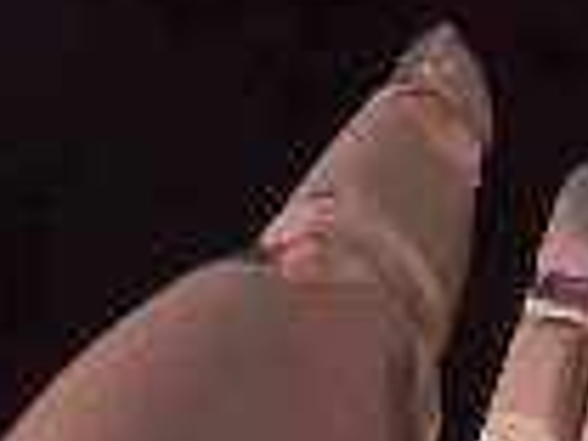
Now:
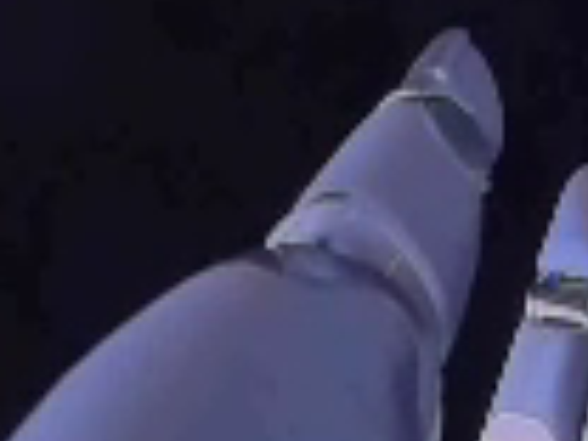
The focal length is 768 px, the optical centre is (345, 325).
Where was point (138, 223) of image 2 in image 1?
[111, 234]
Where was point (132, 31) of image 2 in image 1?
[117, 41]
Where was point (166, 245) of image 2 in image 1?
[138, 260]
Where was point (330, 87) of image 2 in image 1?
[308, 118]
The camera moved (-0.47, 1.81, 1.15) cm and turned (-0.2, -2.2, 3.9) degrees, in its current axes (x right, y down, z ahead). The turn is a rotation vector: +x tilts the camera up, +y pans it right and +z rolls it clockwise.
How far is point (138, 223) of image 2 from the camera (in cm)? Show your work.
Same point in image 1: (111, 234)
Lens distortion: too large to triangulate
Depth ≈ 66.4 cm
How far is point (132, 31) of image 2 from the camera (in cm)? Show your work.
Same point in image 1: (117, 41)
Lens distortion: too large to triangulate
Depth ≈ 70.4 cm
